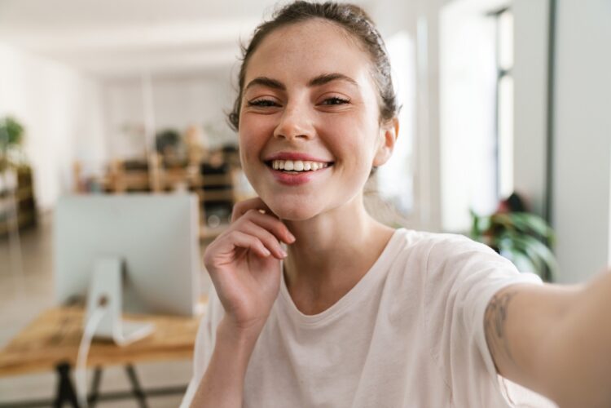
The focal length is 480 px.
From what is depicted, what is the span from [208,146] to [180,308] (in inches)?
146

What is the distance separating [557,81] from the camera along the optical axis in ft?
7.90

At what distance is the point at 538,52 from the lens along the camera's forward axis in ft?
8.32

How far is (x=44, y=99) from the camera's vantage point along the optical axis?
14.5ft

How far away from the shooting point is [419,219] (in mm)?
4570

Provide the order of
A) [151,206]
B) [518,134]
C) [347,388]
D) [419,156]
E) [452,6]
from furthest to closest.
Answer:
[419,156] > [452,6] > [518,134] > [151,206] > [347,388]

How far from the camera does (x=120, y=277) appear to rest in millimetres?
1663

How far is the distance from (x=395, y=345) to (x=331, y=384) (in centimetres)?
14

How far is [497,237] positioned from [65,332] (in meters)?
2.06

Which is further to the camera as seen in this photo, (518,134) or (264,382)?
(518,134)

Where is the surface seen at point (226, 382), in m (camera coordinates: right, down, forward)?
(-0.14, 0.32, 0.87)

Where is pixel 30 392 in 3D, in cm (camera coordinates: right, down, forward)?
(-163, 111, 287)

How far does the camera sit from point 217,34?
5594 millimetres

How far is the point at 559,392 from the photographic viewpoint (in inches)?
17.8

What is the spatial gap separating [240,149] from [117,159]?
4256 millimetres

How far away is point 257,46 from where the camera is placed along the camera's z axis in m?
0.92

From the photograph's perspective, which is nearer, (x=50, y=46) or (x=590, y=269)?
(x=590, y=269)

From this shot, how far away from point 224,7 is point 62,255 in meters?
3.94

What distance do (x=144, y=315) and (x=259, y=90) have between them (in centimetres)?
124

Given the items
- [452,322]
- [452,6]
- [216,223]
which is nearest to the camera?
[452,322]

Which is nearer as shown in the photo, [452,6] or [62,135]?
[452,6]

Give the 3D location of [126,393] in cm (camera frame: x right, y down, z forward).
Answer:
(-95, 101, 258)

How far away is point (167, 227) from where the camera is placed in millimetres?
1616
